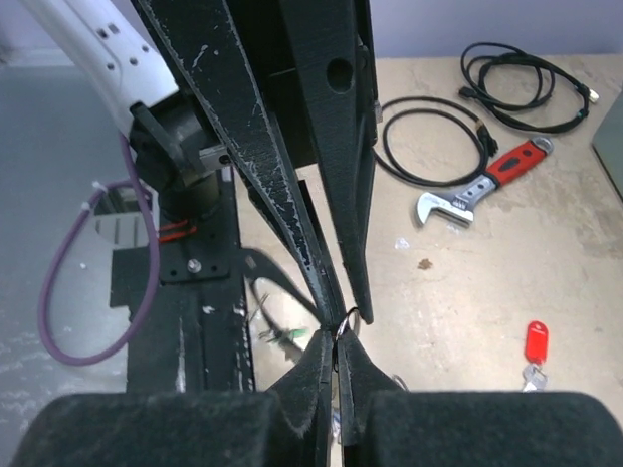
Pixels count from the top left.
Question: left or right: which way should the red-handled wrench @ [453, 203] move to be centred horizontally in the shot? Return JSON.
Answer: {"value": "left"}

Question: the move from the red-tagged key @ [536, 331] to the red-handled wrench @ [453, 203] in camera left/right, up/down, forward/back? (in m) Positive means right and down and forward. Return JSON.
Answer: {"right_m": -0.069, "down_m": -0.143, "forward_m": 0.073}

